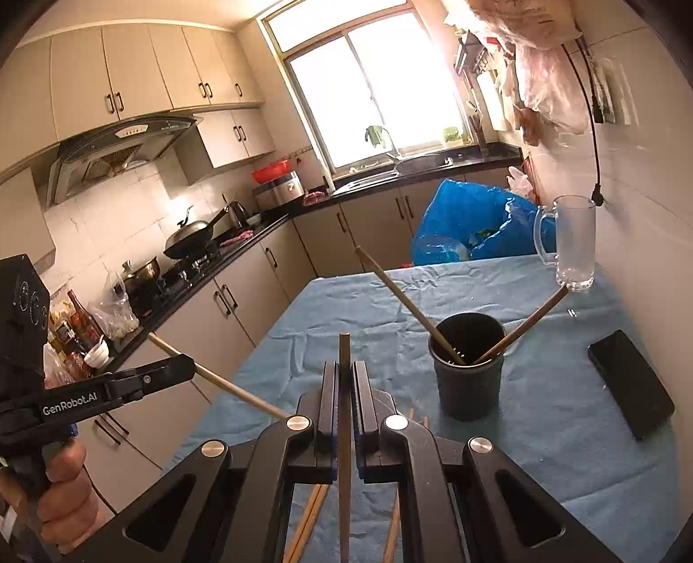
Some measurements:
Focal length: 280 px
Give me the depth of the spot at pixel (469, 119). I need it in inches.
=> 57.8in
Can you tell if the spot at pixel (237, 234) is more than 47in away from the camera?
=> yep
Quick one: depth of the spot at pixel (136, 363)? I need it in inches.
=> 29.2in
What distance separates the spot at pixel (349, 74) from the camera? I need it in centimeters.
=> 165.9cm
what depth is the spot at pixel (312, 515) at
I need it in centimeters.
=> 21.1cm
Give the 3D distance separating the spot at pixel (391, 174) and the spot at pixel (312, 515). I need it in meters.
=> 1.799m
